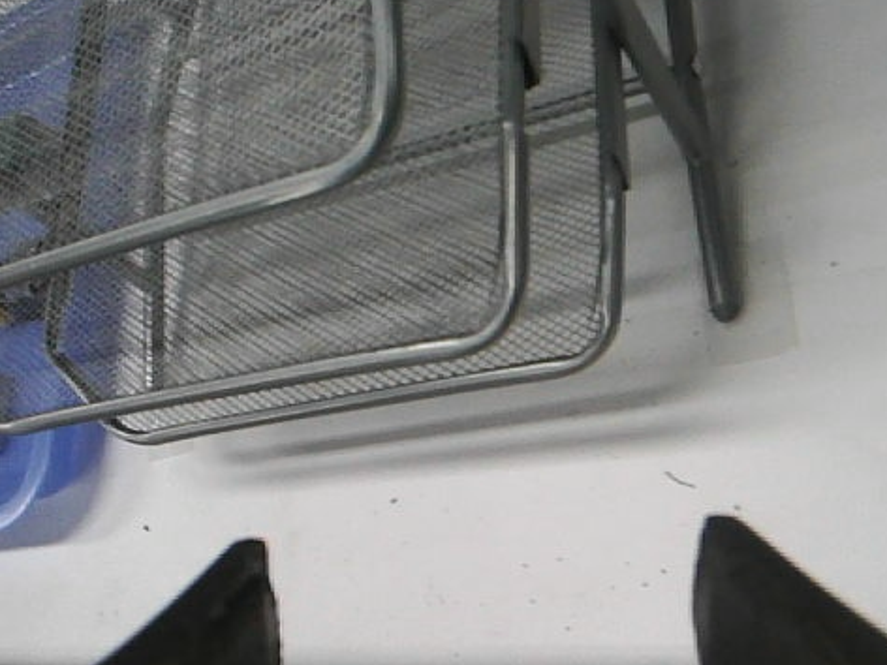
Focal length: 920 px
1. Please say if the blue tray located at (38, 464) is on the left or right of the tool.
left
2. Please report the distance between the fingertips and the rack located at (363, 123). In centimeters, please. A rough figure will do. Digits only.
12
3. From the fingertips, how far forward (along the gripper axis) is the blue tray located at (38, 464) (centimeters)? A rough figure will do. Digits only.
31
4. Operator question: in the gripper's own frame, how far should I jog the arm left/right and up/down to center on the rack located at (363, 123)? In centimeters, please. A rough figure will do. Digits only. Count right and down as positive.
-3, -5
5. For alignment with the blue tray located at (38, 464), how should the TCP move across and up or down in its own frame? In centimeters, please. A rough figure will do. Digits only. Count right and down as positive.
-22, 14
